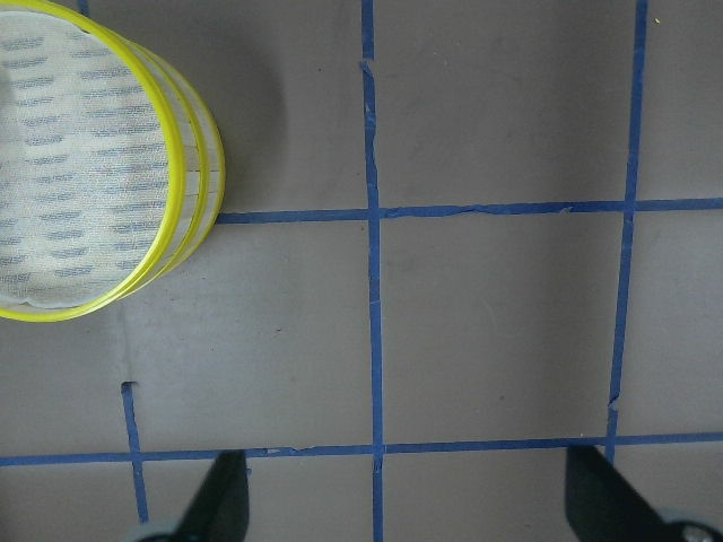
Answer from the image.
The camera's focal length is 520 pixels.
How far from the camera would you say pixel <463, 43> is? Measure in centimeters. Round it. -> 45 cm.
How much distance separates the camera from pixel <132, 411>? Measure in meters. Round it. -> 0.51 m.
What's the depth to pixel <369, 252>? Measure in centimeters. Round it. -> 49 cm.
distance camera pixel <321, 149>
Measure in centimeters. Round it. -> 47 cm.
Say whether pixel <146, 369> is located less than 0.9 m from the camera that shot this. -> Yes.
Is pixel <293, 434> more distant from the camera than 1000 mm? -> No.
